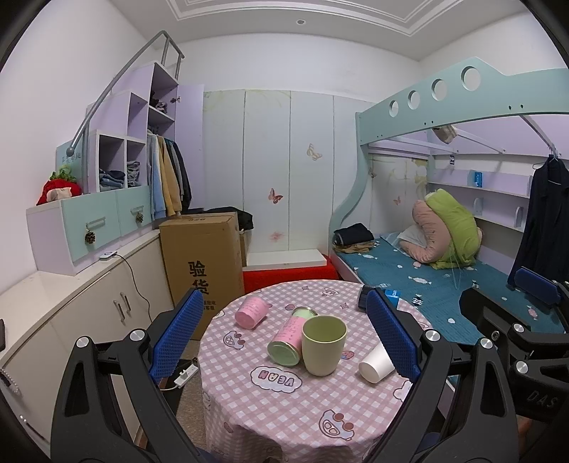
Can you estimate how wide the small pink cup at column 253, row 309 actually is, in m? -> 0.062
